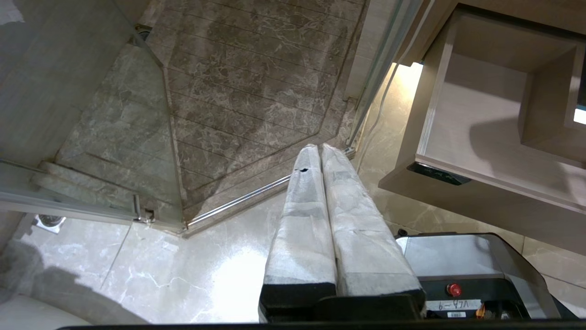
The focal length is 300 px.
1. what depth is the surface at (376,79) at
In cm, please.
73.3 cm
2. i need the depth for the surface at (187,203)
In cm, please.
84.0 cm
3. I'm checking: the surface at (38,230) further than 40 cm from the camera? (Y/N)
Y
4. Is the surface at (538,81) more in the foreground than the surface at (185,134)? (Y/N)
Y
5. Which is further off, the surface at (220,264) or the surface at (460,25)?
the surface at (220,264)
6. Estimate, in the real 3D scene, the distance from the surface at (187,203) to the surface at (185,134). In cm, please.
21.7 cm
